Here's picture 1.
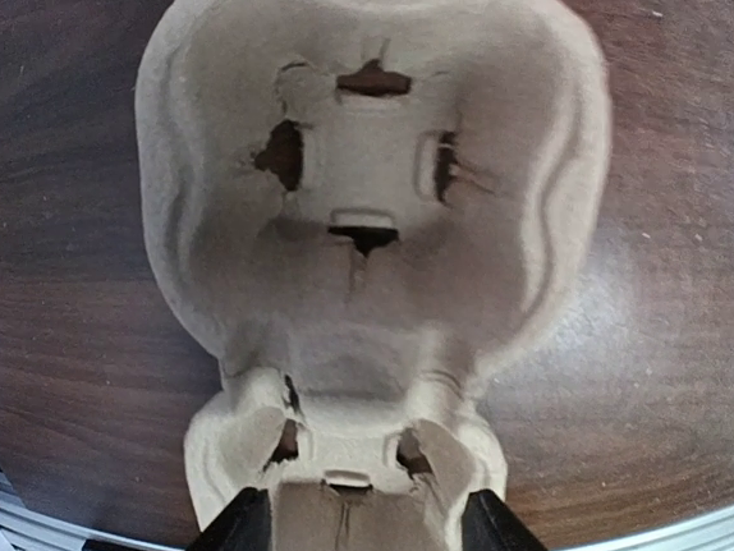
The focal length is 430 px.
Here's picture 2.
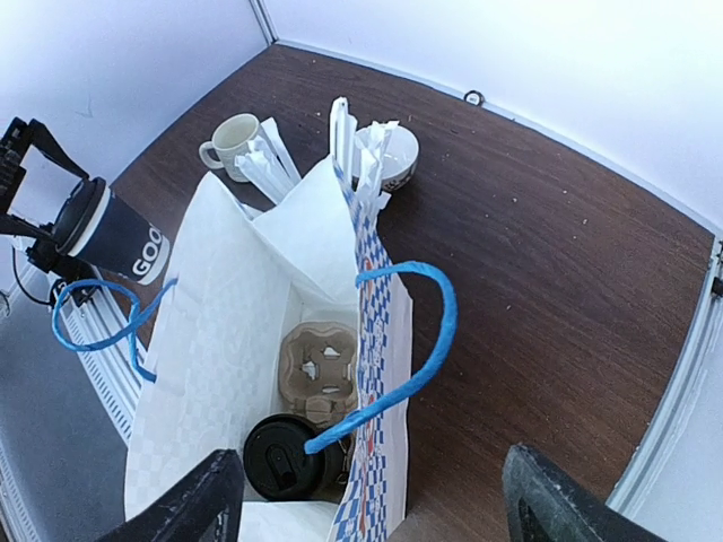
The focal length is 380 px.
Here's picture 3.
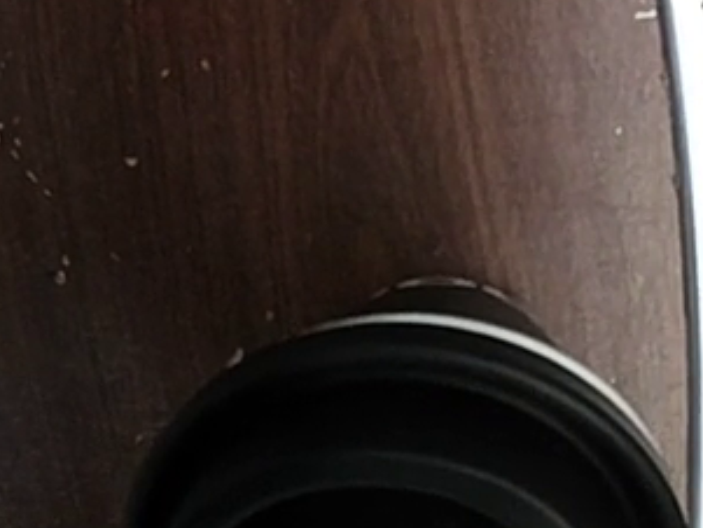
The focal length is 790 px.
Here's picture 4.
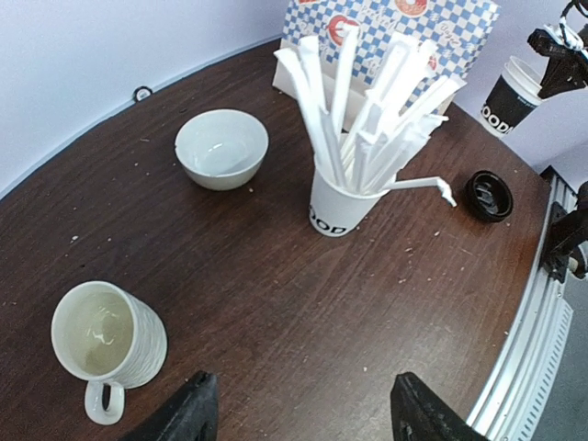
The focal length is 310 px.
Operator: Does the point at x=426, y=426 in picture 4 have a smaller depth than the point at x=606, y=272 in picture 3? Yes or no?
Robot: yes
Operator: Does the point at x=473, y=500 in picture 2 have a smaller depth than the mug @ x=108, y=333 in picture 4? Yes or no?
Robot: no
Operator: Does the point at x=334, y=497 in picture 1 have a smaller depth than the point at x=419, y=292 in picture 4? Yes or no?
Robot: yes
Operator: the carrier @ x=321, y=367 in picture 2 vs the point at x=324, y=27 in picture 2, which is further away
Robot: point at x=324, y=27 in picture 2
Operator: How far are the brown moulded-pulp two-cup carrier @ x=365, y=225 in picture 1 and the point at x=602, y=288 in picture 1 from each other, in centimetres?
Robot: 9.0
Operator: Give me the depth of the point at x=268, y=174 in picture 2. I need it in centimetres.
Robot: 36.8
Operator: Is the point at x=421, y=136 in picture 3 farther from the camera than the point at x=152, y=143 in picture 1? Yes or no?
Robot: yes
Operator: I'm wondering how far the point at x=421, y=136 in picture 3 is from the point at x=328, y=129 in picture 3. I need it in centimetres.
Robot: 2.6
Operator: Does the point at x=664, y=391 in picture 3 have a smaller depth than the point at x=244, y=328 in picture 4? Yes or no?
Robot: yes
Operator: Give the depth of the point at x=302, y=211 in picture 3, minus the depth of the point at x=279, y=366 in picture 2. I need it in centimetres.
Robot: -21.9
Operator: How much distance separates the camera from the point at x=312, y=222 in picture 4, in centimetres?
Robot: 39.6
